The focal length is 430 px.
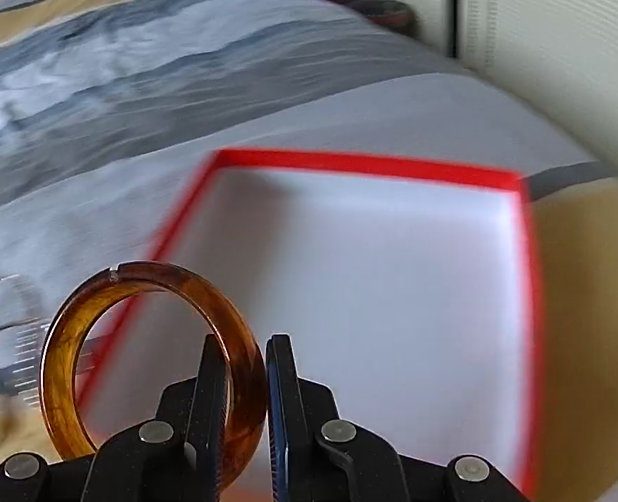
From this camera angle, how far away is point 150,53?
0.596m

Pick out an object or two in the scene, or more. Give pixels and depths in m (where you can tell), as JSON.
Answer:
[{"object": "amber bangle", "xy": [68, 355]}, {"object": "red tray", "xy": [529, 320], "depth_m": 0.195}]

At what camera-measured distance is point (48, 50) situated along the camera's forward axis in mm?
743

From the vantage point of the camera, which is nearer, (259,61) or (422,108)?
(422,108)

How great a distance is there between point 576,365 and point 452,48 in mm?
1387

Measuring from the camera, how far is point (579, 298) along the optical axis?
228 millimetres

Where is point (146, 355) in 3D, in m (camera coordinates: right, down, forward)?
(-0.088, 0.058, 0.222)

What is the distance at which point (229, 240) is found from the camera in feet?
0.928

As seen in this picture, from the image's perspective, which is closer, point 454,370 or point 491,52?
point 454,370

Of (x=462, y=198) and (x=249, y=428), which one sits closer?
(x=249, y=428)

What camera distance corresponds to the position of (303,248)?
0.274 m

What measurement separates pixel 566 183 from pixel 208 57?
18.45 inches

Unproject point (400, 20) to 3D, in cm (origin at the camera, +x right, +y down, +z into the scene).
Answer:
(35.7, -81.9, 139.1)

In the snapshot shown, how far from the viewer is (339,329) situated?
0.235 meters

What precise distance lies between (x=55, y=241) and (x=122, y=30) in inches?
25.78

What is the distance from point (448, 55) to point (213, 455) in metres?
1.532

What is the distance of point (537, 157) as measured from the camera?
322mm

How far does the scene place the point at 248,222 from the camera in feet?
0.958
